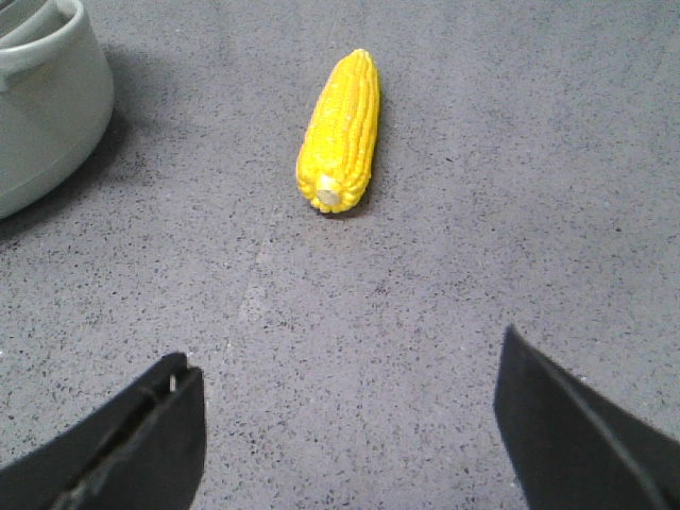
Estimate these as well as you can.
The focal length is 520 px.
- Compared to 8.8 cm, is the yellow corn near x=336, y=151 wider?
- no
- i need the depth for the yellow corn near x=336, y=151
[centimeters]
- The camera is 34.4 cm from the yellow corn near x=336, y=151.
